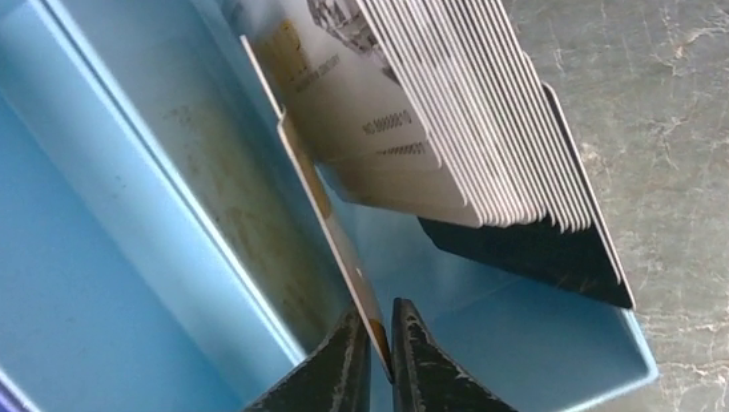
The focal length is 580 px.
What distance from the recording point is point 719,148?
0.591 feet

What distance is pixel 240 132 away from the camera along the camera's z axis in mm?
163

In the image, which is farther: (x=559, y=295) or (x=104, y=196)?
(x=104, y=196)

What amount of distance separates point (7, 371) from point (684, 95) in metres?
0.209

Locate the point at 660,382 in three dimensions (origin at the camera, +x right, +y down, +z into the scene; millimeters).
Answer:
(114, 68, 212)

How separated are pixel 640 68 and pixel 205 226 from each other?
5.40 inches

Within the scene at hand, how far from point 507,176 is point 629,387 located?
63mm

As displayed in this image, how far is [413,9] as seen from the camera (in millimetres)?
103

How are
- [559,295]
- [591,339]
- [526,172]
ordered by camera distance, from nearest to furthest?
[526,172]
[591,339]
[559,295]

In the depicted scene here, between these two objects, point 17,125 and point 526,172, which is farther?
point 17,125

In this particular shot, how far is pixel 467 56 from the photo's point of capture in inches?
4.13

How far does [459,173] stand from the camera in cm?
11.2

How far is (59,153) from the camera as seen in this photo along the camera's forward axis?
20.1 cm

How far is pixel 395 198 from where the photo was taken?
141 millimetres

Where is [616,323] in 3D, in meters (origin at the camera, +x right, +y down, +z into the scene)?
(0.062, 0.029, 0.137)

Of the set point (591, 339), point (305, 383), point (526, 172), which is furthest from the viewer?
point (591, 339)

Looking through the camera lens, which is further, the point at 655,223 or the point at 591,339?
the point at 655,223

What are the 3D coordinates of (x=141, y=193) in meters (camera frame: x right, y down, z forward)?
(-0.077, -0.004, 0.203)

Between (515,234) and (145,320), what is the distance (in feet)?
0.444

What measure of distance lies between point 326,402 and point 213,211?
6.1 cm

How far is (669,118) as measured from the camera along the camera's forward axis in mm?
179

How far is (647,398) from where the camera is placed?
0.705ft

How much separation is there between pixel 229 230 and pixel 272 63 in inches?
1.96
